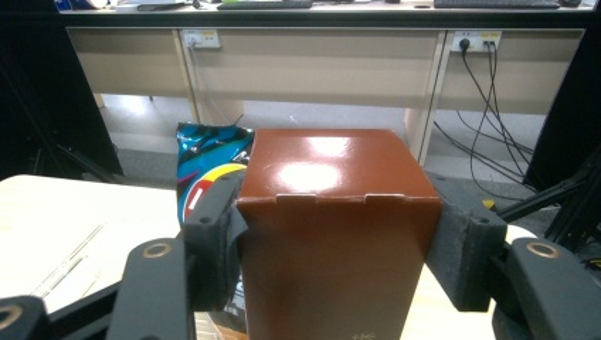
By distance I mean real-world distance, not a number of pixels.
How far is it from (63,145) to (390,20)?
4.380 ft

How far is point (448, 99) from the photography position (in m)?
1.35

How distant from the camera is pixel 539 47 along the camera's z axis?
1162 millimetres

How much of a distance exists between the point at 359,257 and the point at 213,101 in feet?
5.37

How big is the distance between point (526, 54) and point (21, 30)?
1.80 m

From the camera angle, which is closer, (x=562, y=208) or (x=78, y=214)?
(x=78, y=214)

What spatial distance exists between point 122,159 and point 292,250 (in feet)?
6.31

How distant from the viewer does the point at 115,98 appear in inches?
98.46

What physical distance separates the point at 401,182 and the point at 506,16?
106.3 centimetres

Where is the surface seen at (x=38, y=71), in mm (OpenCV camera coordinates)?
(-936, -356, 1096)

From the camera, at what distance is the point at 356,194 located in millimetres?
77

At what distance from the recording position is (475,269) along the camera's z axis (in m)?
0.07

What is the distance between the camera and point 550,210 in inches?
51.64

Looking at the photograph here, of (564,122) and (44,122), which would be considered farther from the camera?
(44,122)

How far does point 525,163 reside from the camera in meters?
1.55

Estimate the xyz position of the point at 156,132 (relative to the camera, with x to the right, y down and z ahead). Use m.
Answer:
(-0.925, -0.248, 1.978)

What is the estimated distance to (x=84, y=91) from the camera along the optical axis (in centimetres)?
112.9

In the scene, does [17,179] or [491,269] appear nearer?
[491,269]

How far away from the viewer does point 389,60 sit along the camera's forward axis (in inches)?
52.07

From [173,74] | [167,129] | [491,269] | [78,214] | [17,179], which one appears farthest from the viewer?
[167,129]

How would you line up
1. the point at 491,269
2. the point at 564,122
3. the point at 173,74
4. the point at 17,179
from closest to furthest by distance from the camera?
the point at 491,269 → the point at 17,179 → the point at 564,122 → the point at 173,74

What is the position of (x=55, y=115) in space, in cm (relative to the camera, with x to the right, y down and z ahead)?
(-95.5, -21.7, 119.5)

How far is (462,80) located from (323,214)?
144.2 centimetres
